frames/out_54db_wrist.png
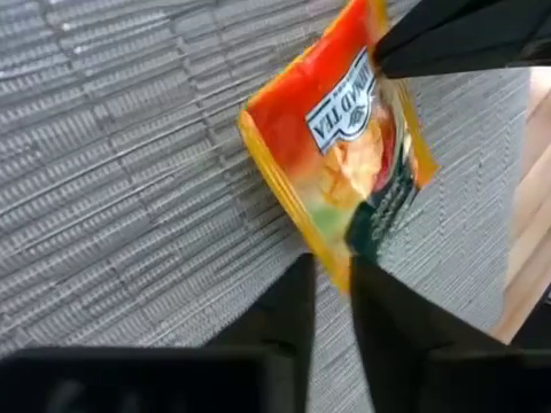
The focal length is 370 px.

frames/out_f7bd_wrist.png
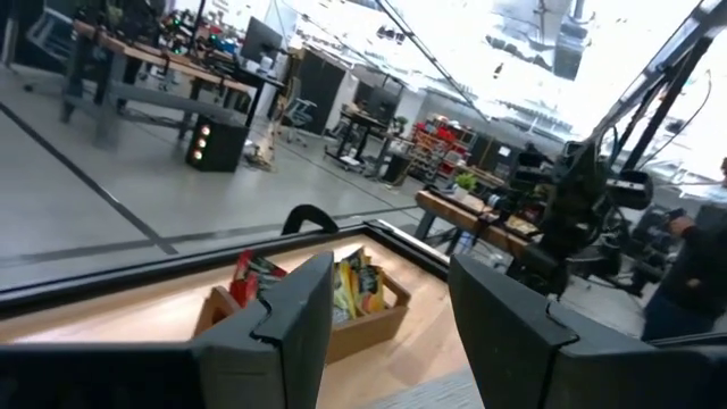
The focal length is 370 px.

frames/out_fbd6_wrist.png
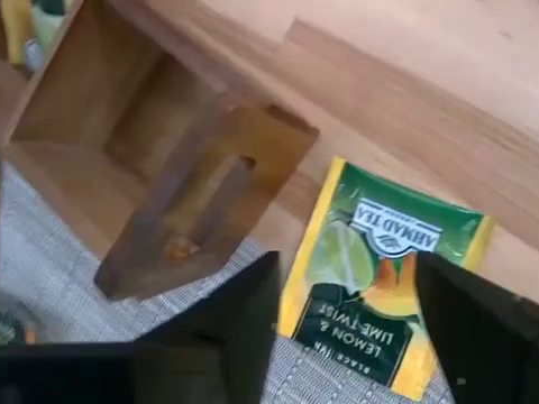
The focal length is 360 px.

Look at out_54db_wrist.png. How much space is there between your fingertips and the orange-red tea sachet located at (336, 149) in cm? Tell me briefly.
About 3.6 cm straight-line.
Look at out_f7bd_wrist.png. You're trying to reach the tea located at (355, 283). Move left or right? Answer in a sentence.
It's left for the tea located at (355, 283).
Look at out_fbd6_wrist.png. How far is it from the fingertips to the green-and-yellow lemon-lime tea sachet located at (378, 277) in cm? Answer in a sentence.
The fingertips are 3.9 cm from the green-and-yellow lemon-lime tea sachet located at (378, 277).
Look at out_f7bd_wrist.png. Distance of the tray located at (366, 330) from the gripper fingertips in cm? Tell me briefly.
Looks like 32.6 cm.
